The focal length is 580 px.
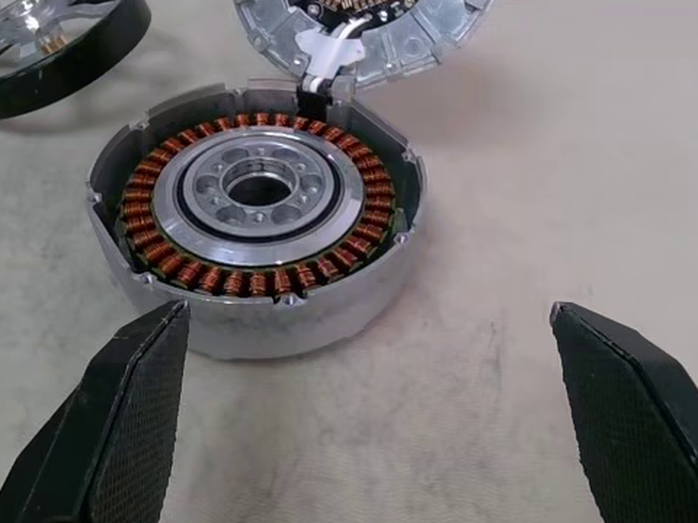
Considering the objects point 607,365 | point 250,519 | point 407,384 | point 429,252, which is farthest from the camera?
point 429,252

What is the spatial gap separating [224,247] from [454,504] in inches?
3.04

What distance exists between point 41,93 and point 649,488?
19.3cm

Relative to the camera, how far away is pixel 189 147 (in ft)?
0.532

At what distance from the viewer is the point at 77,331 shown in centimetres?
14.7

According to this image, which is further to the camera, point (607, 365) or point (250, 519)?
point (250, 519)

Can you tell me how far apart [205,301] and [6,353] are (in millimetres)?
61

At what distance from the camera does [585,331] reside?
0.311 ft

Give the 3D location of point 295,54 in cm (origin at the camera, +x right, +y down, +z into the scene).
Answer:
(-1.7, -6.4, 17.5)

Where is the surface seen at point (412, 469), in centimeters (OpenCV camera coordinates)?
(1.4, 4.5, 12.7)

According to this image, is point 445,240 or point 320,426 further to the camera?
point 445,240

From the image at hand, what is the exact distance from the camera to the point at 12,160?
0.611 feet

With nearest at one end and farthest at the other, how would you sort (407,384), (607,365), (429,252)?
(607,365) → (407,384) → (429,252)

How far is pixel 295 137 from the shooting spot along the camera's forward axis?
0.549 ft

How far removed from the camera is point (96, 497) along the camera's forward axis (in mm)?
62

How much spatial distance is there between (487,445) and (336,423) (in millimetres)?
34

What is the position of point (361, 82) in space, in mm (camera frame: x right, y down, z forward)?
(4, -55, 173)

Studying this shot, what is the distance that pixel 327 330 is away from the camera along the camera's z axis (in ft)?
0.456

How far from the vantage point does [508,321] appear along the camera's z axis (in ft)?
0.512

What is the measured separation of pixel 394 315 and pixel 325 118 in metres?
0.066

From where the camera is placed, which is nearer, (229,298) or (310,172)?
(229,298)

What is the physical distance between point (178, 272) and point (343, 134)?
6.9 cm

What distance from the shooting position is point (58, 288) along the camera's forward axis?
0.154 m
